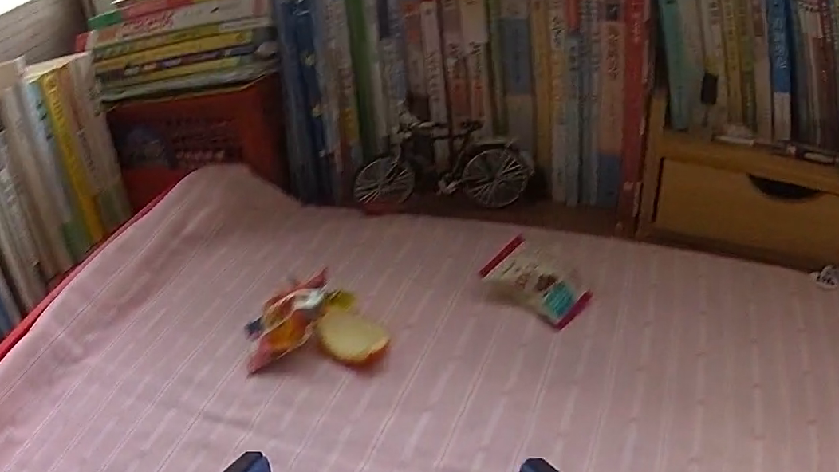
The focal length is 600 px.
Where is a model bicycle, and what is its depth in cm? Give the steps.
Location: (488, 172)
Edge pixels: (369, 162), (531, 165)
Span in pixels = sqrt((531 - 369)^2 + (165 - 162)^2) = 162 px
Real span ≈ 15.4 cm
Distance from the camera = focal length * real span / span in pixels = 600 * 15.4 / 162 = 57.0 cm
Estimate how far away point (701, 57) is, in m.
0.442
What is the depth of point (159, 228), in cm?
53.7
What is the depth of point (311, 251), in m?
0.540
